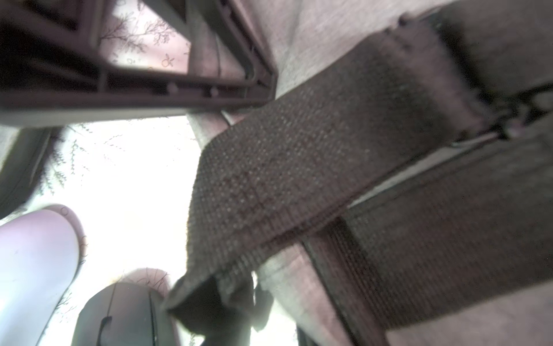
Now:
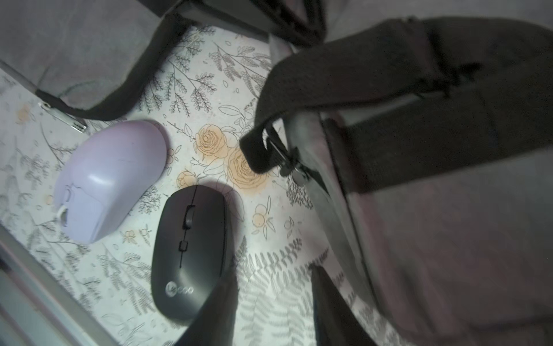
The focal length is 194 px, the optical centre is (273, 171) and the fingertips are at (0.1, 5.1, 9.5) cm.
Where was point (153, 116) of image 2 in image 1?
[57, 198]
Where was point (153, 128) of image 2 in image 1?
[56, 217]
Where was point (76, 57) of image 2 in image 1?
out of view
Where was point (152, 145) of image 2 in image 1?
[56, 242]
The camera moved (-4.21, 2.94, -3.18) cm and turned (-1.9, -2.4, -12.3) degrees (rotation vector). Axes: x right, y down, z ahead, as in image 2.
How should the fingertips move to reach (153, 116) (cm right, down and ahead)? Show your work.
Same point in image 1: (57, 198)
Lens distortion: small
Corrected for the turn = (57, 198) rotated by (1.9, 2.4, 12.3) degrees = (74, 147)
Parallax in x = 74 − 153 = -79 px
Pixels from centre = 74 − 273 = -199 px
Depth = (focal length × move right − pixels from centre × move ahead) / parallax = (194 × (-4.21) − (-199) × (-3.18)) / (-79) = (-816.74 − 632.82) / (-79) = -1449.56 / (-79) = 18.3 cm
Right of the camera ≈ -11.3 cm
Down from the camera ≈ -4.9 cm
Offset = (right, down, depth) − fingertips = (-11.3, -4.9, 18.3) − (0.1, 5.1, 9.5) = (-11.4, -10.0, 8.8) cm
Is that point where the fingertips would close? no
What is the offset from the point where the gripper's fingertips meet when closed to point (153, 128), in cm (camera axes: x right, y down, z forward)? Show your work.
Same point in image 1: (56, 217)
Lens distortion: small
Corrected for the turn = (56, 217) rotated by (1.9, 2.4, 12.3) degrees = (70, 164)
Parallax in x = 70 − 153 = -83 px
Pixels from centre = 70 − 273 = -203 px
Depth = (focal length × move right − pixels from centre × move ahead) / parallax = (194 × (-4.21) − (-203) × (-3.18)) / (-83) = (-816.74 − 645.54) / (-83) = -1462.28 / (-83) = 17.6 cm
Right of the camera ≈ -10.9 cm
Down from the camera ≈ -3.7 cm
Offset = (right, down, depth) − fingertips = (-10.9, -3.7, 17.6) − (0.1, 5.1, 9.5) = (-11.0, -8.8, 8.1) cm
Is that point where the fingertips would close? no
